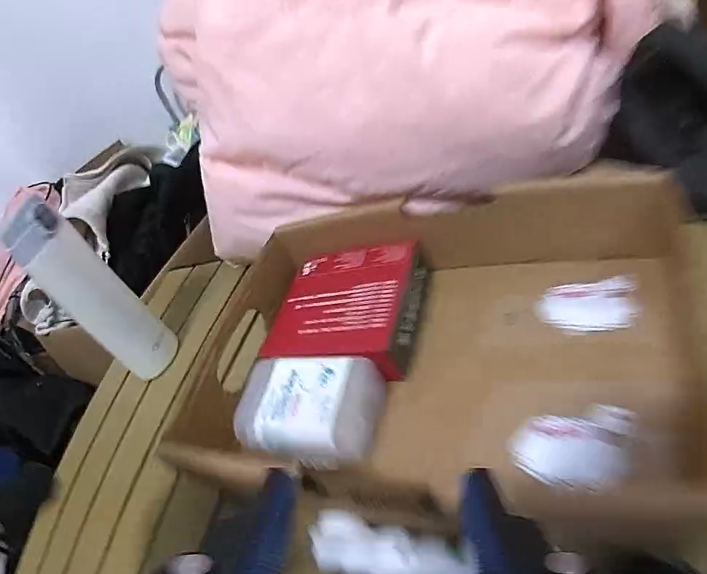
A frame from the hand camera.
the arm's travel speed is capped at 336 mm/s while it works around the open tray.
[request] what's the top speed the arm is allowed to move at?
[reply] 336 mm/s
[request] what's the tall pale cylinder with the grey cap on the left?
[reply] it looks like a water bottle.
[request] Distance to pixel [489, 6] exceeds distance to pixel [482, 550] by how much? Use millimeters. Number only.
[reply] 214
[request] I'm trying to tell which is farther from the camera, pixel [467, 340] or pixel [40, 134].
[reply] pixel [40, 134]
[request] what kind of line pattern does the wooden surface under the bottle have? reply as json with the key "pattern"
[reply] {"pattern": "parallel slats"}
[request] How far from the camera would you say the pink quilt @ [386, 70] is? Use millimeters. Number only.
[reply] 292
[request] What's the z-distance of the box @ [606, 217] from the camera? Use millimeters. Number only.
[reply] 262
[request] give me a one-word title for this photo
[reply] packing
